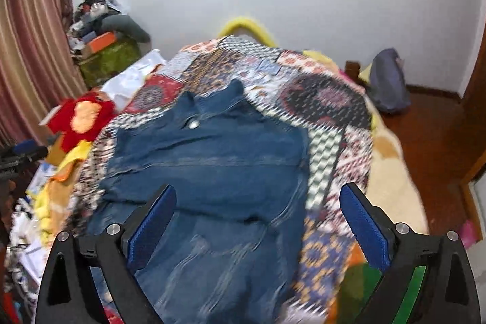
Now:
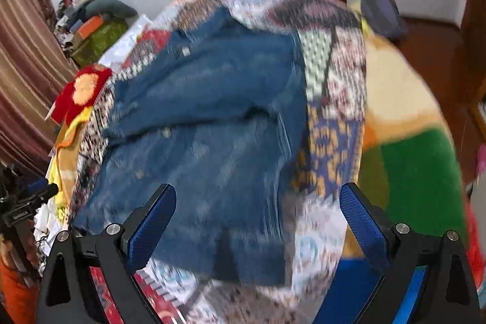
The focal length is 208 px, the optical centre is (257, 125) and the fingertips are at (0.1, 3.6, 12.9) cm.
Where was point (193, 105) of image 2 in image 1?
[195, 195]
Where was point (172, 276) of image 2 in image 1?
out of view
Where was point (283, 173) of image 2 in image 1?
[279, 301]
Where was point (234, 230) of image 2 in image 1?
out of view
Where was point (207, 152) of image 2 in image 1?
[207, 247]
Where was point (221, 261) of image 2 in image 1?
out of view
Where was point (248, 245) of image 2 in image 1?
out of view
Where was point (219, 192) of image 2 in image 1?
[218, 297]
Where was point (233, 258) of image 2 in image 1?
out of view
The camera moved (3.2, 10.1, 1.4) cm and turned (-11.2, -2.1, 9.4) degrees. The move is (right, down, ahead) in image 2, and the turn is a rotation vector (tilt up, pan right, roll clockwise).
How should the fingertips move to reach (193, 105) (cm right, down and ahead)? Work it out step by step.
In image 1: (195, 195)
Lens distortion: too large to triangulate
Estimated depth ≈ 34.7 cm
Right of the camera ≈ -11.1 cm
Down from the camera ≈ -3.6 cm
Offset = (right, down, depth) - fingertips = (-11.1, -3.6, 34.7) - (0.1, 3.6, 12.9) = (-11.2, -7.2, 21.8) cm
Would closing now pinch that exact spot? no
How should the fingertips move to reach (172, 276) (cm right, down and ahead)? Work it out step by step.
In image 1: out of view, so can't triangulate
Estimated depth ≈ 14.8 cm
Right of the camera ≈ -8.2 cm
Down from the camera ≈ 14.4 cm
Offset = (right, down, depth) - fingertips = (-8.2, 14.4, 14.8) - (0.1, 3.6, 12.9) = (-8.3, 10.8, 1.9) cm
Would closing now pinch that exact spot? no
